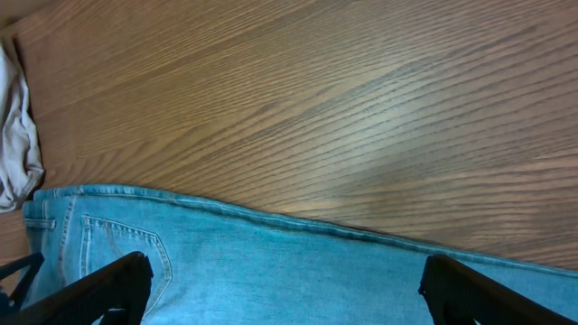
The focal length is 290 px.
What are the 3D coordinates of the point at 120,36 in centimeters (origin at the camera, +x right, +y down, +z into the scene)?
(-23.7, -17.8, 41.5)

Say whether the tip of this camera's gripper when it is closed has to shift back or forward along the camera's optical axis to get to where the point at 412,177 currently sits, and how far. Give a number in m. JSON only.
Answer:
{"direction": "forward", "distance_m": 0.205}

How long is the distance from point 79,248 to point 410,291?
43.0 cm

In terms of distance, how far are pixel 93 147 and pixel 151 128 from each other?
4.29 inches

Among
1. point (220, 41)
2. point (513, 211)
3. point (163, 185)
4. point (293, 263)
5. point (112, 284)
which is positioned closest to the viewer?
point (112, 284)

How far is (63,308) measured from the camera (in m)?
0.060

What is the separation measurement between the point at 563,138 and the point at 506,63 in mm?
84

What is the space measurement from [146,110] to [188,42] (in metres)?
0.108

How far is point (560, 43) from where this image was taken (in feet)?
0.861

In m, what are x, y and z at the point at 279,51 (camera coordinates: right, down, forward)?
(-0.008, -0.129, 0.343)

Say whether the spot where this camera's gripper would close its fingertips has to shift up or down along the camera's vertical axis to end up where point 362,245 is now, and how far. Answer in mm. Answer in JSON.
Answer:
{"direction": "down", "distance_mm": 56}

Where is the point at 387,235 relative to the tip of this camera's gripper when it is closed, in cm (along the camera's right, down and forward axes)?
(10.7, 4.3, 21.3)

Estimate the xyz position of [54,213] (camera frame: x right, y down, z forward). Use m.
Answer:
(-0.332, 0.075, 0.416)

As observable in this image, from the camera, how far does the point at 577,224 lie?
10.21 inches

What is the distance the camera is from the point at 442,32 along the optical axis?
0.957 ft

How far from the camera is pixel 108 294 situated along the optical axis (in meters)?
0.073

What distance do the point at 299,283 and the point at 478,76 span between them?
286 millimetres

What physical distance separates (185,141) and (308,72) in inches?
7.11

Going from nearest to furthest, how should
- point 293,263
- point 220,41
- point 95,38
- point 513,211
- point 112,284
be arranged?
point 112,284
point 513,211
point 293,263
point 220,41
point 95,38

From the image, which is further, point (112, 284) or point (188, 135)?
point (188, 135)

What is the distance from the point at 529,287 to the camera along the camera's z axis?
26.9 centimetres

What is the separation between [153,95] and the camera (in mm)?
398

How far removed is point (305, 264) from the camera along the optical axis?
33.2cm

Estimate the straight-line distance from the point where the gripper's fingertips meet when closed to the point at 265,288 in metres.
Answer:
0.277

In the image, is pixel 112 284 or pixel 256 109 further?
pixel 256 109

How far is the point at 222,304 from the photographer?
14.16 inches

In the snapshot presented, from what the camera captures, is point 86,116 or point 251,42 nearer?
point 251,42
